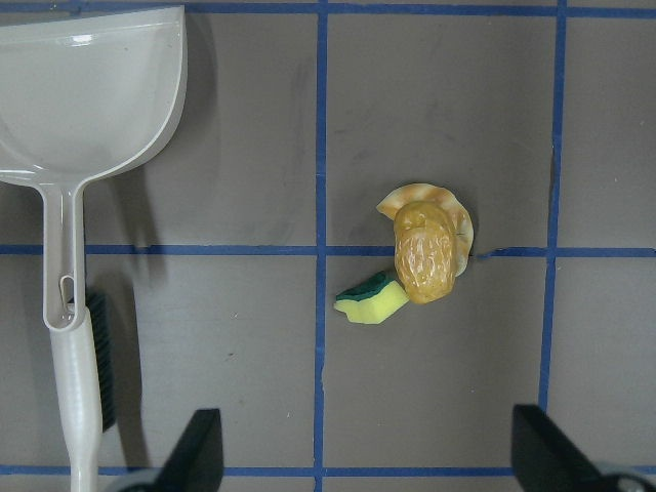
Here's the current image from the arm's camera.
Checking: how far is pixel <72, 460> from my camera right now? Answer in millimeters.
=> 447 mm
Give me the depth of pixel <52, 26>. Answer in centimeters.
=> 45.4 cm
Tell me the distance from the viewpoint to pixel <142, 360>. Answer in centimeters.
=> 49.4 cm
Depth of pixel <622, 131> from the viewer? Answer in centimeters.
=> 47.6 cm
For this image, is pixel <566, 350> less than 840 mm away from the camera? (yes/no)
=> yes
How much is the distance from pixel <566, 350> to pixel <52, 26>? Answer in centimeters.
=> 60.7 cm
